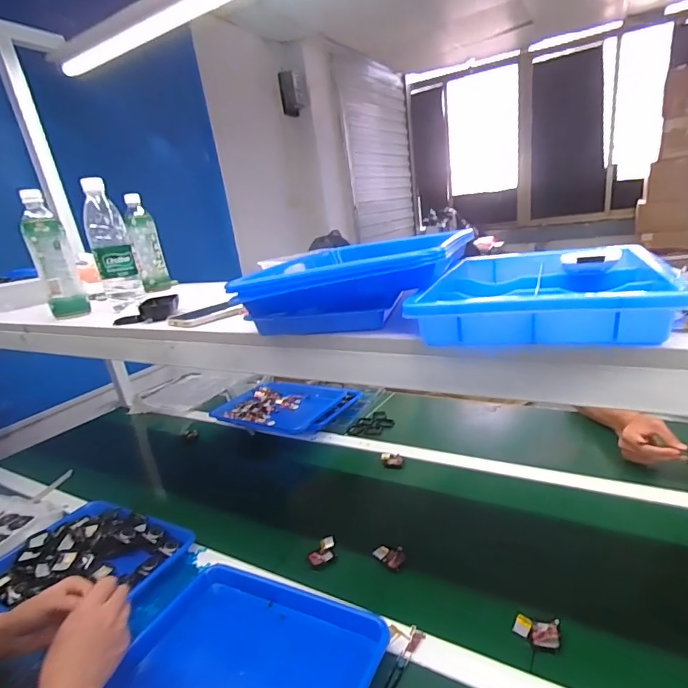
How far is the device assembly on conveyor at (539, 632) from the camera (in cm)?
57.1
